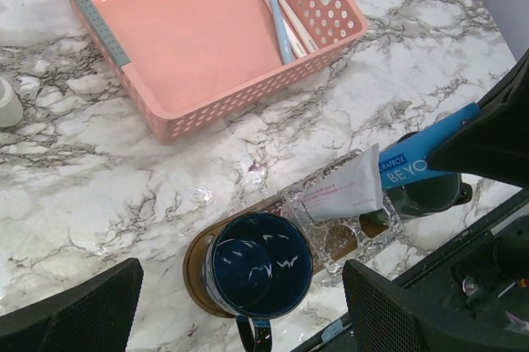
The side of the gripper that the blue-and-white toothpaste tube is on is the right.
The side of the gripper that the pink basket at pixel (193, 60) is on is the left.
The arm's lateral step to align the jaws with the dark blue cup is 7 mm to the right.
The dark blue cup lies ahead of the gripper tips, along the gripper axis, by 120 mm.
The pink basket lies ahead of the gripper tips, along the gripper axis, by 347 mm.
